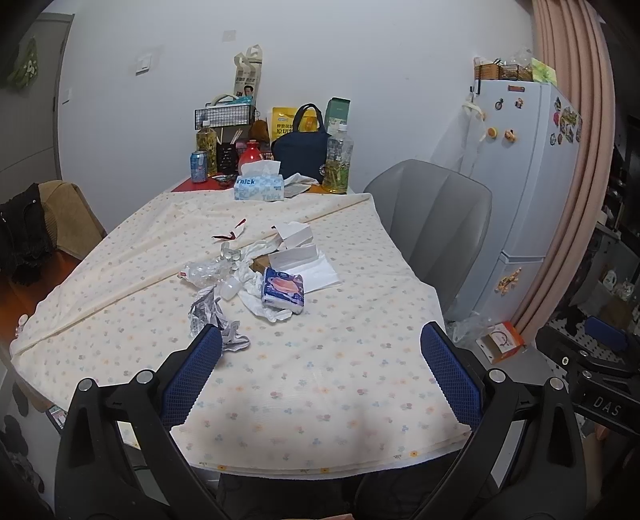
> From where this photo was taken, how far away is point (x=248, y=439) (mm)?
around 170mm
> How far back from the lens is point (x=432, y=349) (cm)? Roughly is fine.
around 10cm
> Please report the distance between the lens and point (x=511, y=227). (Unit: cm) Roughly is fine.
around 86cm
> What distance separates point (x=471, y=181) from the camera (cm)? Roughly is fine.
around 65cm
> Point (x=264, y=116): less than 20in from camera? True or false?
false
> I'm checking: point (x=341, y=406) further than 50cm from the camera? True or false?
false
